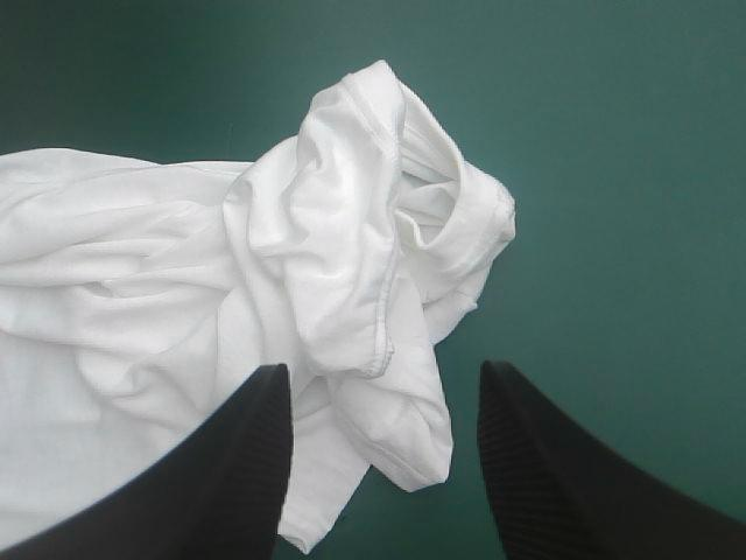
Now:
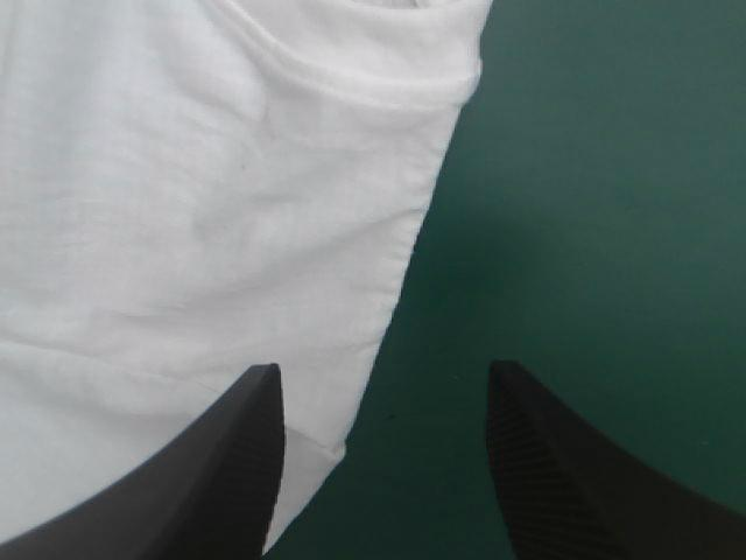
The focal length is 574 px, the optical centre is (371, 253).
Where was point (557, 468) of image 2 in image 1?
on the gripper
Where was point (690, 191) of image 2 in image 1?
[482, 354]
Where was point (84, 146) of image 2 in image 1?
[157, 371]
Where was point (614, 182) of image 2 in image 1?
[442, 354]
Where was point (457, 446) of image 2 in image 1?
[383, 529]
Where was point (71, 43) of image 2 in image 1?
[151, 319]
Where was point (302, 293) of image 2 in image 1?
hidden
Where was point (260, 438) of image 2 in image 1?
on the gripper
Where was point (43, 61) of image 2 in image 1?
[137, 330]
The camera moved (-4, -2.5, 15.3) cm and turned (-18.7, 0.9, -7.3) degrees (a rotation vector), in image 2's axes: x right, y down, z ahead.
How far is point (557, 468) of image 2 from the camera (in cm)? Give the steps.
In image 1: it moves with the camera, so can't triangulate
Depth ≈ 8.0 cm
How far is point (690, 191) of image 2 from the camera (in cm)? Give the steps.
In image 1: (482, 354)
Lens distortion: small
Without the rotation = (482, 354) rotated by (18.7, -0.9, 7.3) degrees = (470, 178)
Parallax in x = 470 − 690 = -220 px
Pixels from centre = 470 − 371 = 99 px
Depth = (focal length × move right − pixels from centre × move ahead) ÷ parallax = (574 × (-4) − 99 × 15.3) ÷ (-220) = (-2296 − 1514.7) ÷ (-220) = -3810.7 ÷ (-220) = 17.3 cm
